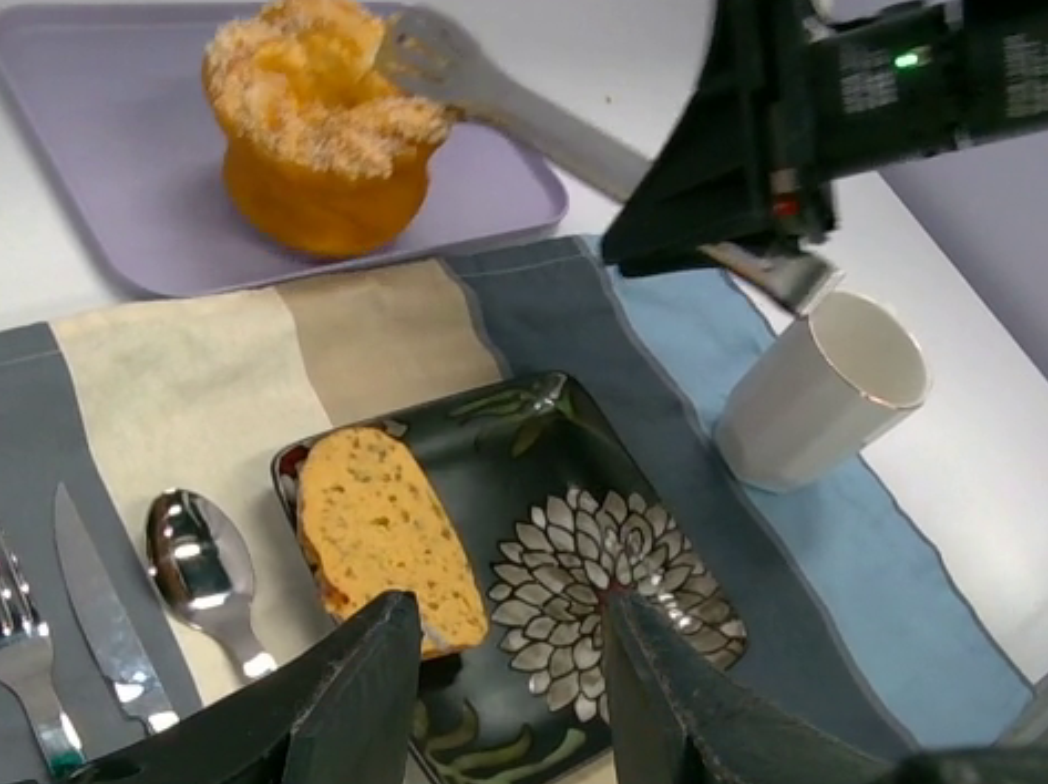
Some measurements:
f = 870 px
If x-coordinates increased from the right edge toward the left edge, would the white cup located at [840, 375] have a lower x-coordinate than the cutlery located at [9, 630]?
Answer: yes
If I tell a helper to swap the white cup located at [840, 375] with the cutlery located at [9, 630], in which direction would they carry the white cup located at [840, 375] across the image, left or right?
Answer: left
Which is nearer to bumping into the bottom border of the picture: the cutlery located at [9, 630] or the white cup located at [840, 375]?
Answer: the cutlery
